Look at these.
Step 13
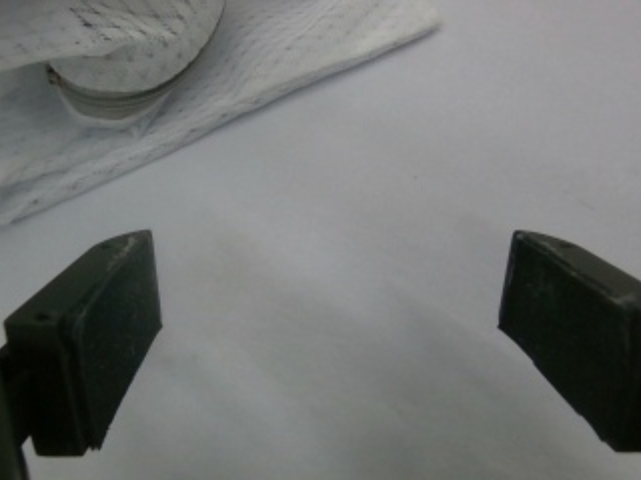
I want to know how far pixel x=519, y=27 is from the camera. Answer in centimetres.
19.4 centimeters.
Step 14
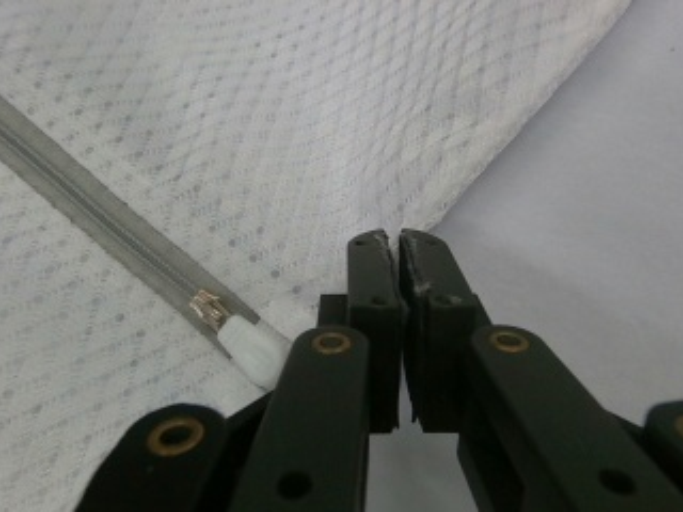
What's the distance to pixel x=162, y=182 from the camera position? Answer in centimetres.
13.7 centimeters.
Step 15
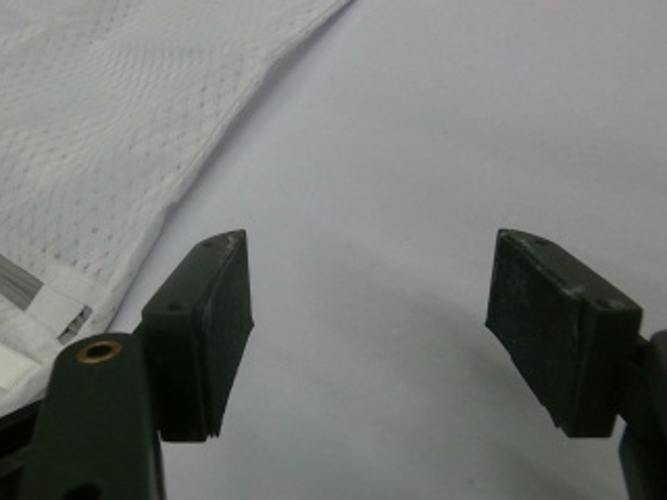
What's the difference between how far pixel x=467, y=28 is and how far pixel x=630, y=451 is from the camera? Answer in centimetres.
12.8 centimeters.
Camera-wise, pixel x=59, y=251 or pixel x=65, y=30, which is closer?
Pixel x=59, y=251.
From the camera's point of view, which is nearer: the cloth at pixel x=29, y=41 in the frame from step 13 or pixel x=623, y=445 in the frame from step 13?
Pixel x=623, y=445 in the frame from step 13.
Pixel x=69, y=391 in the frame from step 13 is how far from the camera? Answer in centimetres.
6.3 centimeters.
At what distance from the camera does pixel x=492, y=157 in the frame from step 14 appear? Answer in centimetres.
12.4 centimeters.
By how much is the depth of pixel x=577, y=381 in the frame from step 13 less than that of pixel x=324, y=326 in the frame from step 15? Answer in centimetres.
6.3 centimeters.
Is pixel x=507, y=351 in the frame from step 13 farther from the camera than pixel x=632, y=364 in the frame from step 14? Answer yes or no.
Yes.
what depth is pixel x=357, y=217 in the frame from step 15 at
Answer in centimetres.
15.7 centimeters.
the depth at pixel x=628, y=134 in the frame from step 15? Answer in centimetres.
14.6 centimeters.
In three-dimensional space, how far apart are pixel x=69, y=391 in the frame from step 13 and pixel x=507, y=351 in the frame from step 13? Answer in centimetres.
11.1 centimeters.
